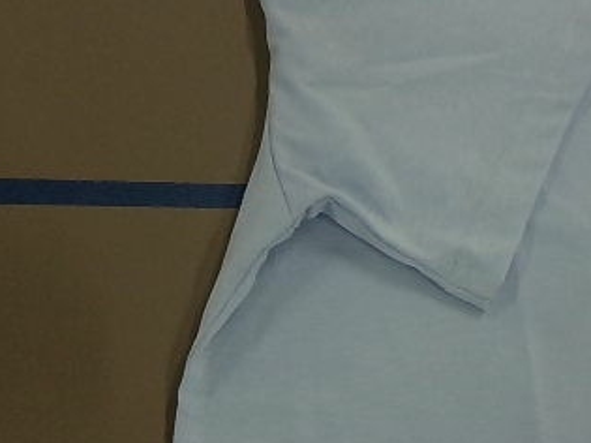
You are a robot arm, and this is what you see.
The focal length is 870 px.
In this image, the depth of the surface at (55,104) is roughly 34.0 cm.
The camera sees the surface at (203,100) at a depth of 35.2 cm.
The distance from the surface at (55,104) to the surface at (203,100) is 5.7 cm.
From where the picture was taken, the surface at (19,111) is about 33.7 cm away.
